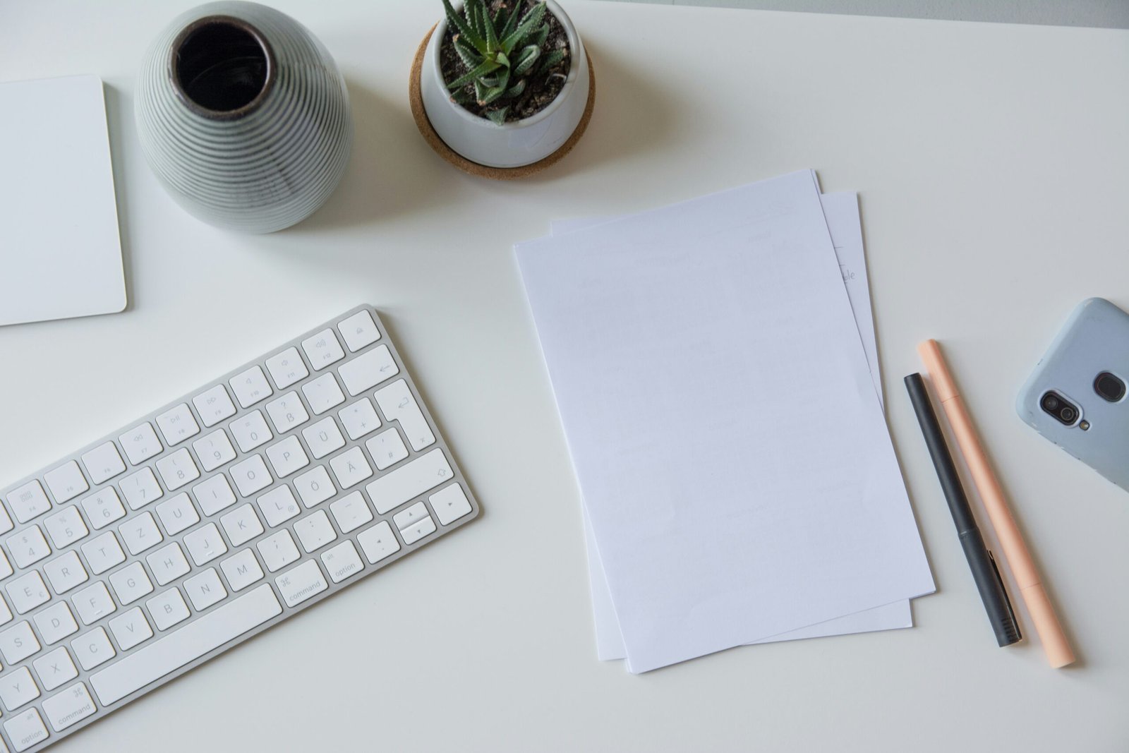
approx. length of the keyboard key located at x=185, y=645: 9.0 centimeters
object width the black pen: 0.8 centimeters
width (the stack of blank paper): 14.7 centimeters
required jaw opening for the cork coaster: 7.8 centimeters
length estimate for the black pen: 13.4 centimeters
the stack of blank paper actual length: 20.9 centimeters
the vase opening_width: 4.2 centimeters
